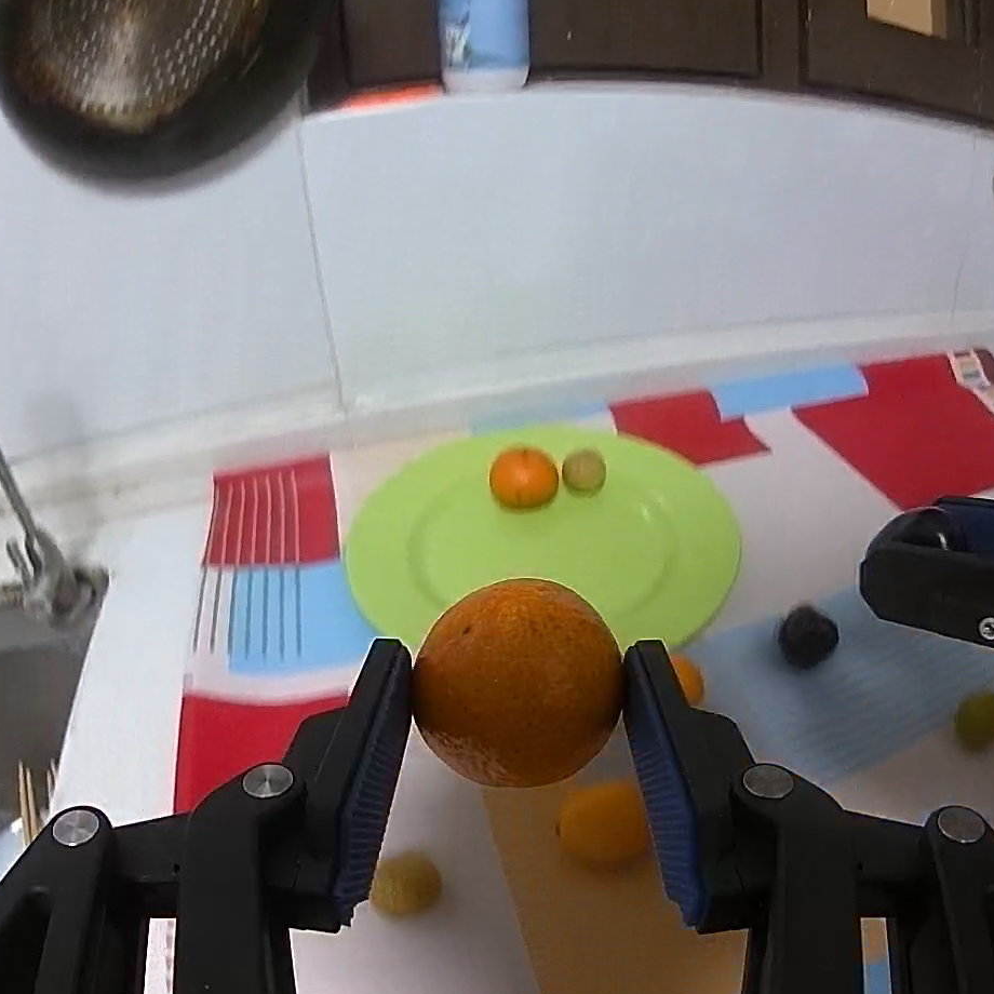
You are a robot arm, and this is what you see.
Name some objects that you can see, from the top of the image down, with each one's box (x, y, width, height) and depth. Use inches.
green plate: [345, 425, 396, 223]; 14.2 in
dark purple fruit: [868, 506, 100, 49]; 5.6 in
dark purple fruit: [777, 604, 62, 67]; 11.1 in

